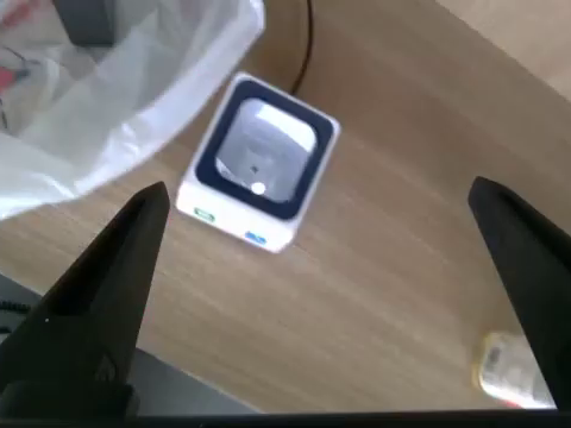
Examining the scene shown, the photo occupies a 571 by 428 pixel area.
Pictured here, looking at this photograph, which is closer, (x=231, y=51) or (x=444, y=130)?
(x=231, y=51)

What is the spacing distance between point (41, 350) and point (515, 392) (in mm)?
435

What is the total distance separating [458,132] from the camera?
44.8 centimetres

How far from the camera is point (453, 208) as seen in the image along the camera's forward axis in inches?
16.80

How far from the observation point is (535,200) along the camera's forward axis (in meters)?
0.457

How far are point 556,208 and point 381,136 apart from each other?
243mm

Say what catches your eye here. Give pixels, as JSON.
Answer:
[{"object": "scanner", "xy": [258, 161]}, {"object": "bag", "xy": [63, 107]}]

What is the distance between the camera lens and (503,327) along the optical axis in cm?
41.2

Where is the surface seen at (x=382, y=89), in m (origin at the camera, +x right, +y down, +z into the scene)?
(0.107, -0.139, 0.428)

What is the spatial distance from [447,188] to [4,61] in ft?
1.458

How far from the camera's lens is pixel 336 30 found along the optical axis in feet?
1.397

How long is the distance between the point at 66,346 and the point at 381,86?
1.387ft

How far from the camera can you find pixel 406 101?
0.434 meters

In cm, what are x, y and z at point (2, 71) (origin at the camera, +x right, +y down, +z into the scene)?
(-24.0, -12.1, 32.2)

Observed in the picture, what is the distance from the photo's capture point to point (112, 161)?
262 millimetres

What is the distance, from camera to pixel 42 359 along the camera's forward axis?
2.57 inches

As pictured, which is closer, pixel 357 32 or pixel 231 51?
pixel 231 51
